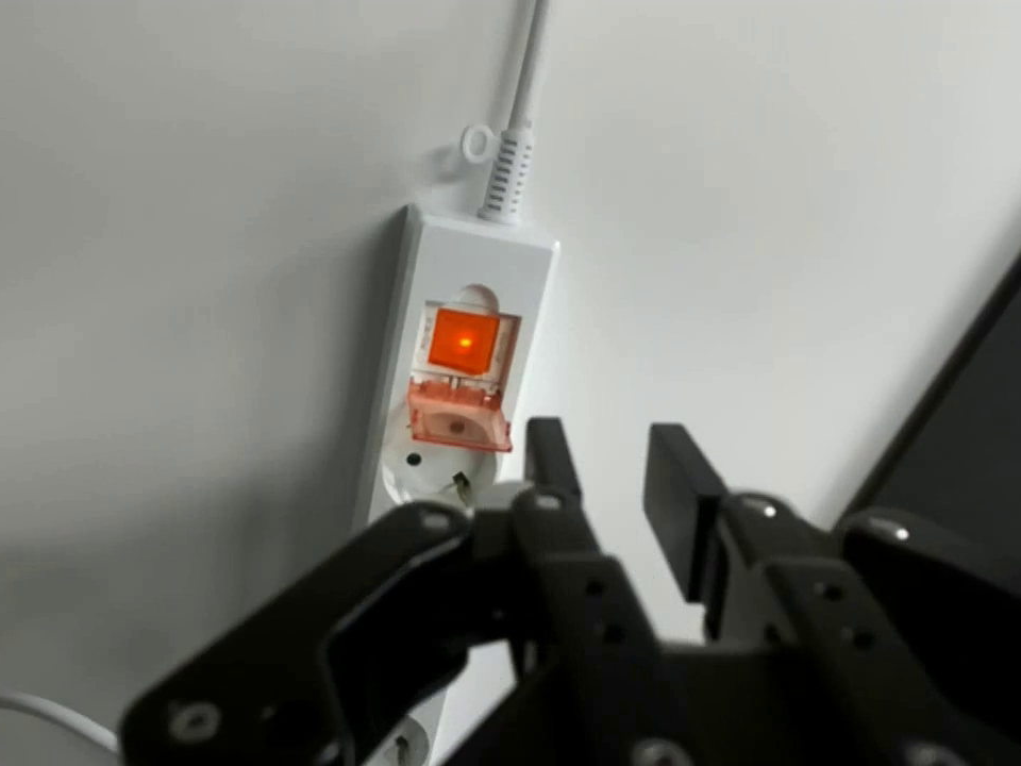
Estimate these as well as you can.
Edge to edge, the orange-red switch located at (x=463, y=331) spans 2.1 centimetres.
